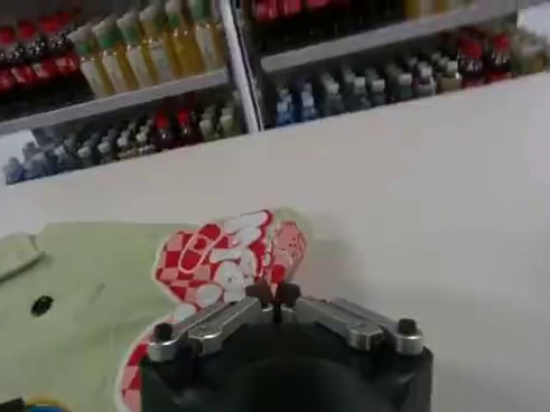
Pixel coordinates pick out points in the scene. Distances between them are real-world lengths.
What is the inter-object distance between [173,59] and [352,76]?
56.5cm

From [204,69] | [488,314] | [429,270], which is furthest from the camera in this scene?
[204,69]

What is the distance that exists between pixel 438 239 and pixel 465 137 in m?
0.153

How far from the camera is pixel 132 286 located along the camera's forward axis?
282mm

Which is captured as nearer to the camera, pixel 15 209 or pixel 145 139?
pixel 15 209

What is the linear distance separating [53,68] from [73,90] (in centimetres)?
7.9

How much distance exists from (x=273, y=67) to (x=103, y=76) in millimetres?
523

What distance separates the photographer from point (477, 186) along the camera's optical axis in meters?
0.295

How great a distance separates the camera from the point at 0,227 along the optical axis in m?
0.410

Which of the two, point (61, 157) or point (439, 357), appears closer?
point (439, 357)

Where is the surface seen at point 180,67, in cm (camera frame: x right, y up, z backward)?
(-28.9, 42.2, -113.2)

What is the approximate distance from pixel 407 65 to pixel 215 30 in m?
0.631

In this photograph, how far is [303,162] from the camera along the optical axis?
385 mm

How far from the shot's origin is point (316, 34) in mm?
1097

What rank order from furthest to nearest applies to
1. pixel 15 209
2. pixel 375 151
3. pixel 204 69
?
pixel 204 69
pixel 15 209
pixel 375 151

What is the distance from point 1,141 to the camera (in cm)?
183.5

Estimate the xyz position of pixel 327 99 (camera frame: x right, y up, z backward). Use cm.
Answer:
(16.2, 33.0, -115.9)

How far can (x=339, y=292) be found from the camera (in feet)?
0.774

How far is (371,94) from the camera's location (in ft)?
3.810

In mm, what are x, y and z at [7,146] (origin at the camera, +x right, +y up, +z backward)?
(-1376, 307, -1853)

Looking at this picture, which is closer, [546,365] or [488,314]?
[546,365]

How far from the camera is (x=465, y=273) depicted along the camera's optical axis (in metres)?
0.227

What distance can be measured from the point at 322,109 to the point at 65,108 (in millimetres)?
806
